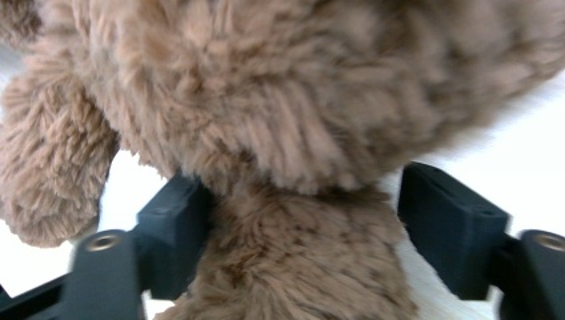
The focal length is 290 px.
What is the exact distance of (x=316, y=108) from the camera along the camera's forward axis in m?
0.067

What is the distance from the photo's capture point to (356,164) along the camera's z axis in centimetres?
7.3

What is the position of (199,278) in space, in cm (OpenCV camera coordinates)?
(-2.2, 3.2, 7.8)

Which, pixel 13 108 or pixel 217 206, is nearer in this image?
pixel 217 206

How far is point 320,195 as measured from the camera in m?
0.082

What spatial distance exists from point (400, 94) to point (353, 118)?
0.45 inches

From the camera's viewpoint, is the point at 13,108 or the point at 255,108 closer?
the point at 255,108

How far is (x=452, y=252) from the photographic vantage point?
71mm

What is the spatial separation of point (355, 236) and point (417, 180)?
0.026m

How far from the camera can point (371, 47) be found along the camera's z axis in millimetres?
61

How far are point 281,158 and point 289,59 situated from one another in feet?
0.075

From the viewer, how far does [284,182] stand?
0.074 m

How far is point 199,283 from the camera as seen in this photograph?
3.05 inches

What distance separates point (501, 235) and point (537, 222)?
0.076 metres

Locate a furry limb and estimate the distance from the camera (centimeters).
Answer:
(300, 266), 7.5 centimeters

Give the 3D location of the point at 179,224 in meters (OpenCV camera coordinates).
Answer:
(-0.024, 0.015, 0.067)

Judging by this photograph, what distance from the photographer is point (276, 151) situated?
7.1cm
